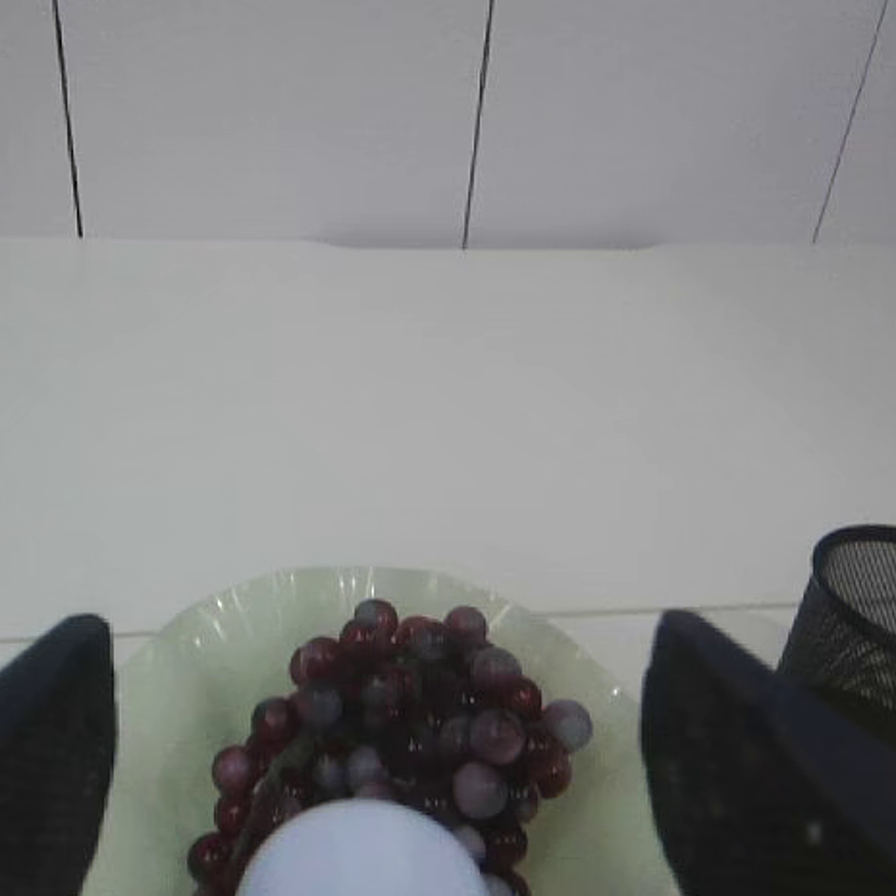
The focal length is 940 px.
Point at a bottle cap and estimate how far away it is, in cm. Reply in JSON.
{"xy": [367, 866], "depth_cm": 14.7}
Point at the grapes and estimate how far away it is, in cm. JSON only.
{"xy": [407, 721], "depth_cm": 35.7}
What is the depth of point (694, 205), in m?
1.018
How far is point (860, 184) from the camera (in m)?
1.024
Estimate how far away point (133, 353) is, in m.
0.750
